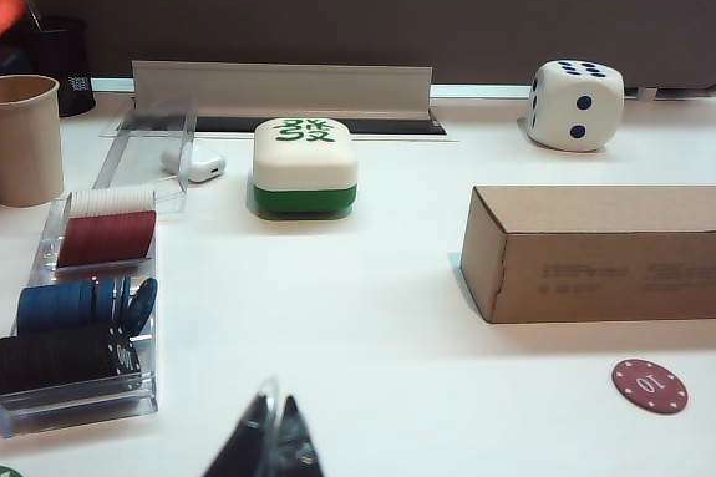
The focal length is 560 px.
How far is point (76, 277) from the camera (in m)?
0.370
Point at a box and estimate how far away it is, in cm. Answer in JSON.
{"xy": [551, 253], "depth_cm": 34.4}
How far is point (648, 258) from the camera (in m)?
0.350
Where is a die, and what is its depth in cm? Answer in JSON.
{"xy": [575, 100], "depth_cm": 59.6}
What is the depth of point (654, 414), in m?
0.303
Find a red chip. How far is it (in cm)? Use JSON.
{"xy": [648, 384], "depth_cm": 32.1}
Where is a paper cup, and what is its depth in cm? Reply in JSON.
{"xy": [11, 110], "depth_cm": 43.1}
